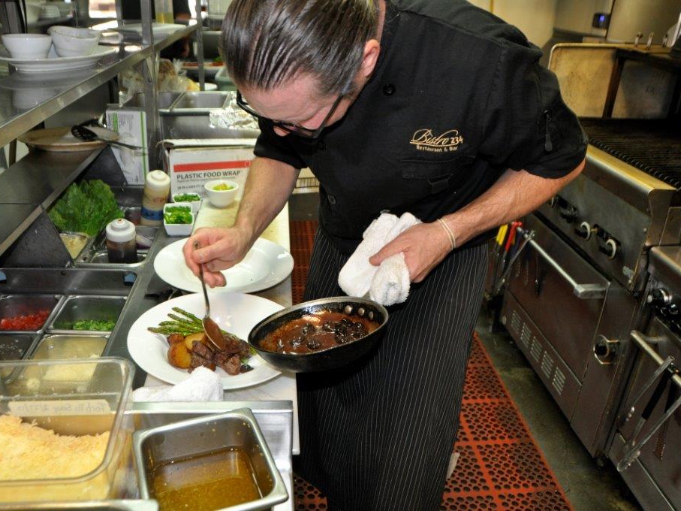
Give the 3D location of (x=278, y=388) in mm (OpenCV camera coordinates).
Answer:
(-152, 329, 1466)

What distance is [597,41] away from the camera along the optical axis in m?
3.92

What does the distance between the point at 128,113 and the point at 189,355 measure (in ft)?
4.85

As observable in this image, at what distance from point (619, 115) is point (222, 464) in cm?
290

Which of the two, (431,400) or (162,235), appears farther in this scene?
(162,235)

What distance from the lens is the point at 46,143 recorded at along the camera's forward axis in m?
2.39

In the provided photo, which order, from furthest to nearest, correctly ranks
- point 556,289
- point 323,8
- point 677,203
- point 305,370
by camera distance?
1. point 556,289
2. point 677,203
3. point 305,370
4. point 323,8

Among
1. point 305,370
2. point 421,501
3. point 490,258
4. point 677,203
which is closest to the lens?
point 305,370

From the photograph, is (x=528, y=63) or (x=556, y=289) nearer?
(x=528, y=63)

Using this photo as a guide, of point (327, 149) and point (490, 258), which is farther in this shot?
point (490, 258)

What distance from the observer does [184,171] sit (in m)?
2.55

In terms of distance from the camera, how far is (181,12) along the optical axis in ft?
13.6

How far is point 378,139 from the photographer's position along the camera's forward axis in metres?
1.49

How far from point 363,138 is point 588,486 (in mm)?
1905

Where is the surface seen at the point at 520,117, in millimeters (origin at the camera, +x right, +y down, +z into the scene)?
(435, -333, 1442)

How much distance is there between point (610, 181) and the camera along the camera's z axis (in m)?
2.39

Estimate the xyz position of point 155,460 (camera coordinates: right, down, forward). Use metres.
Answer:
(-0.32, 0.36, 1.04)

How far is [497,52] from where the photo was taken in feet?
4.55

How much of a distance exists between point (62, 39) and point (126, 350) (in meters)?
0.91

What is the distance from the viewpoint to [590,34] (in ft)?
13.3

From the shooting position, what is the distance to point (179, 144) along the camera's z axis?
2.53 metres

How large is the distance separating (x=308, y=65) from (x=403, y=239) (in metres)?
0.54

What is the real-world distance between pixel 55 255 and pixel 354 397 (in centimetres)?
112
